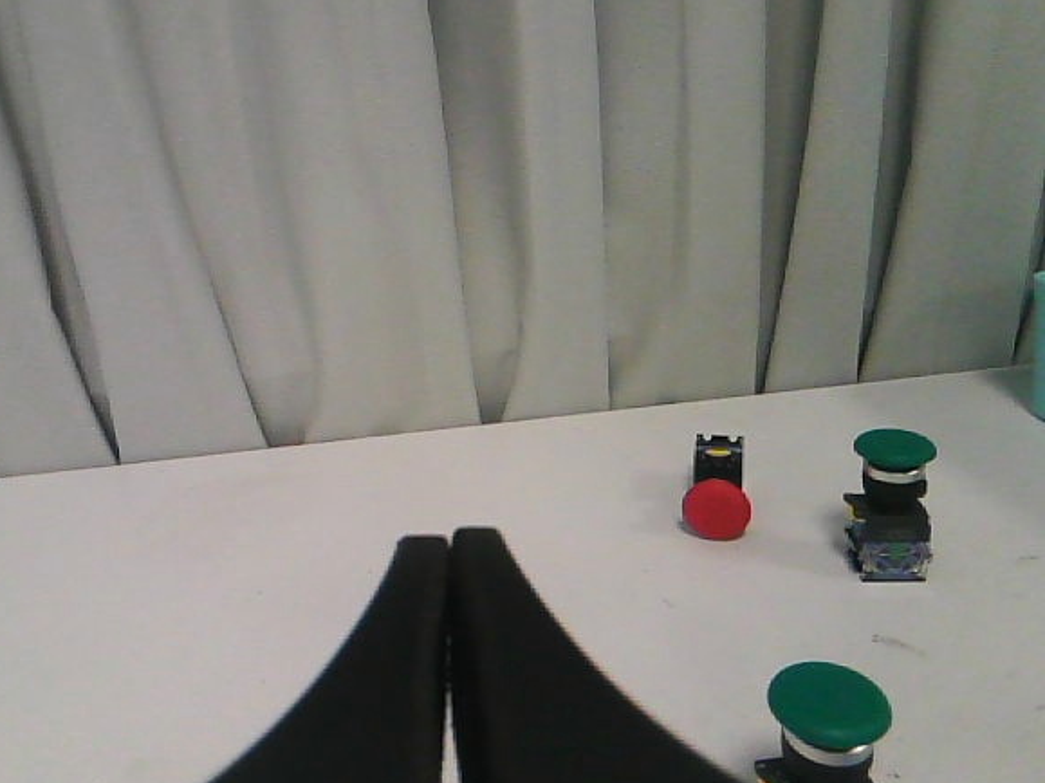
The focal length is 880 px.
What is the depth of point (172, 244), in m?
0.599
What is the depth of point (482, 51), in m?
0.579
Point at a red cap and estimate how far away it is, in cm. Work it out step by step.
Position in the image: (717, 509)
Edge pixels: (683, 508), (749, 508)
Size in the image = 749 - 683 = 66 px
Physical size: about 3.7 cm
Distance = focal length * physical size / size in the image = 880 * 3.7 / 66 = 49.3 cm
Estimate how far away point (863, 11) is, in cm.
58.0
